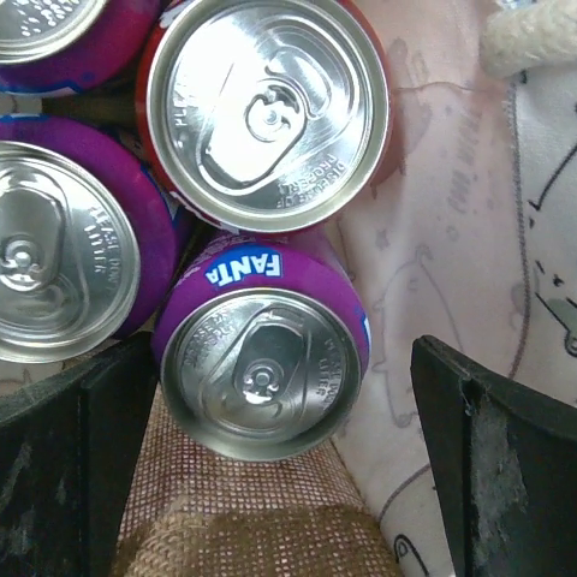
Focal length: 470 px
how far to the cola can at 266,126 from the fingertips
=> 6.8 centimetres
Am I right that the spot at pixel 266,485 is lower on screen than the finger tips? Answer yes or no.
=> Yes
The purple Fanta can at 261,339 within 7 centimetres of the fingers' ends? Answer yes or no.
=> Yes
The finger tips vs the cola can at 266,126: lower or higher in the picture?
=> Lower
